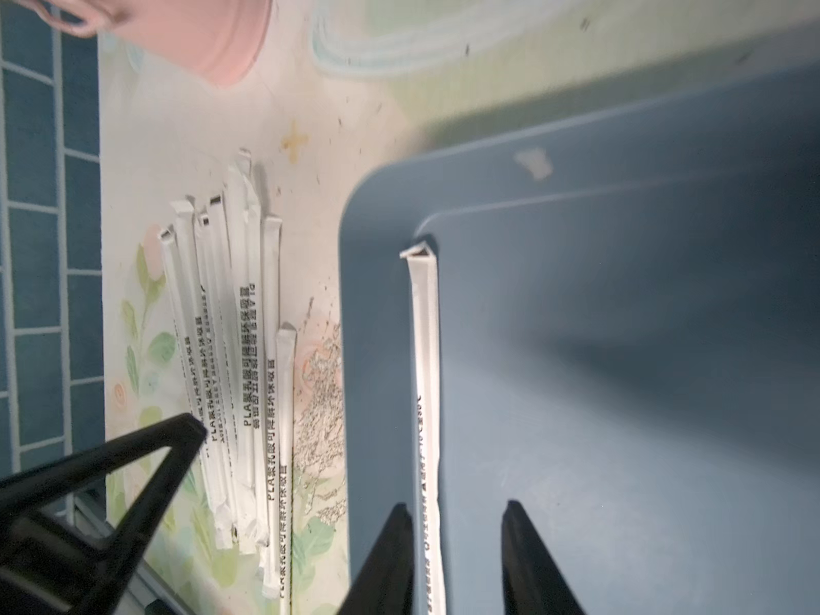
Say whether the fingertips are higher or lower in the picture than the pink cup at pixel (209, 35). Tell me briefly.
In the picture, the fingertips appear lower than the pink cup at pixel (209, 35).
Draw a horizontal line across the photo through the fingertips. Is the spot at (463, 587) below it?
Yes.
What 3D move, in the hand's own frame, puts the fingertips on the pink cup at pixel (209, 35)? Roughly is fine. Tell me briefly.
Should be 0.14 m left, 0.14 m up and 0.19 m forward.
